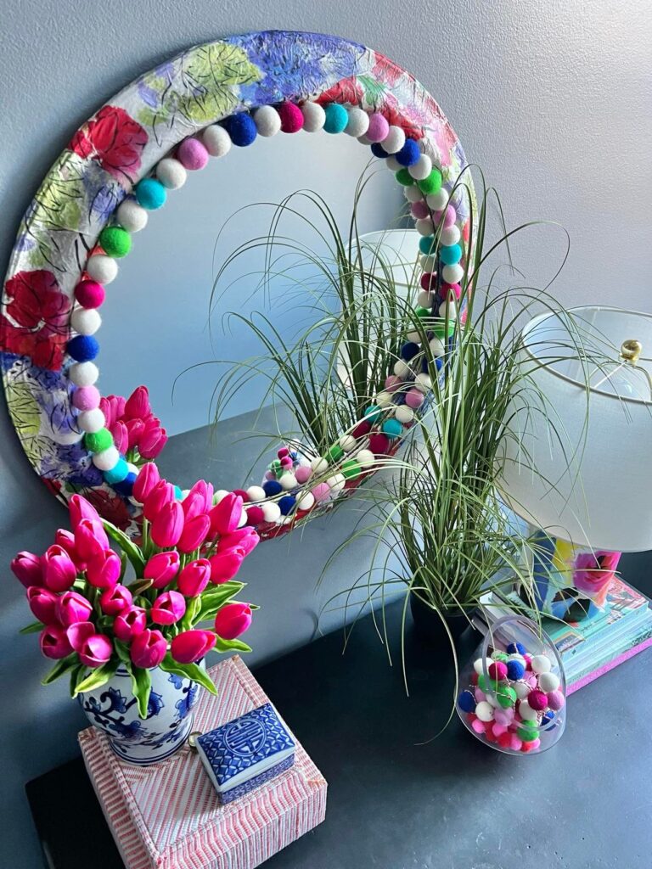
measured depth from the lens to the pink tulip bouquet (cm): 97.7
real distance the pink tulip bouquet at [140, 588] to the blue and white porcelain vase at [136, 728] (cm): 17.1
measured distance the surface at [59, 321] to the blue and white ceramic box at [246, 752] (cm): 50.5
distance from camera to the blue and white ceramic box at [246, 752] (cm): 111.5
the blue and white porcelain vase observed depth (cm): 104.9
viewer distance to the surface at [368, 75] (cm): 104.1
